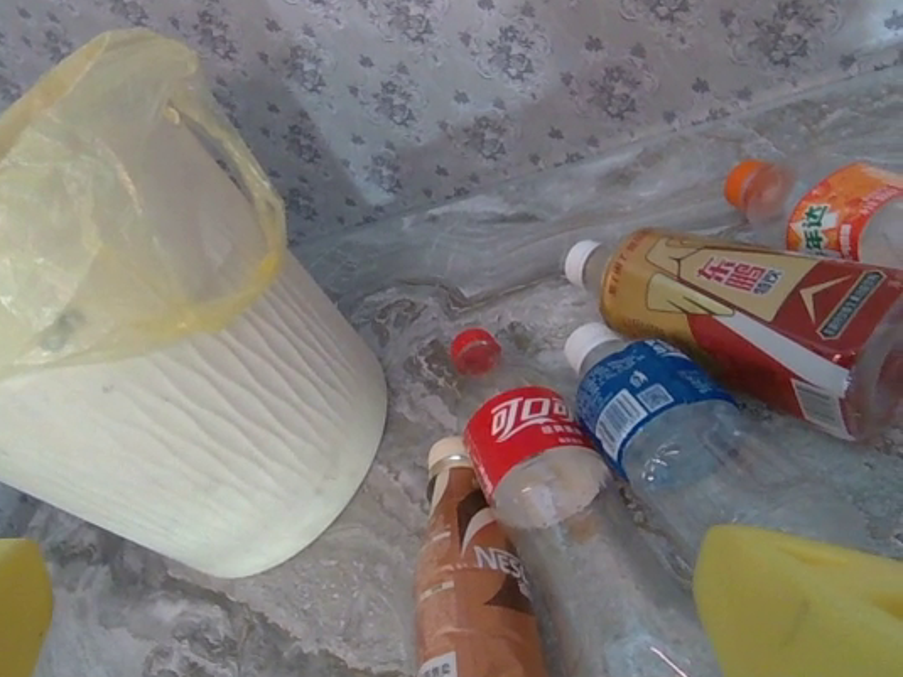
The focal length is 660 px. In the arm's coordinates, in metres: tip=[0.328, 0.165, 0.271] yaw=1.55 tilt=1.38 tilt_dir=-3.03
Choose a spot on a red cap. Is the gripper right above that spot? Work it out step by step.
Red cap: pixel (476, 352)
Where the gripper would land: below the image
Offset right in the image: about -0.053 m
Offset up in the image: about 0.262 m
Image right, in the arm's axes = (cos(yaw), sin(yaw)) = (cos(1.55), sin(1.55)) = (0.021, 1.000)
Image up, in the arm's axes = (-sin(yaw), cos(yaw)) = (-1.000, 0.021)
Move = offset right * image right + offset up * image up = -0.053 * (0.021, 1.000) + 0.262 * (-1.000, 0.021) = (-0.263, -0.047) m
Target = tip + move = (0.328, 0.165) + (-0.263, -0.047) = (0.065, 0.118) m
Distance to move = sqrt((-0.263)^2 + (-0.047)^2) = 0.267 m
Lined up (within 0.02 m)? 0.267 >= 0.02, so no
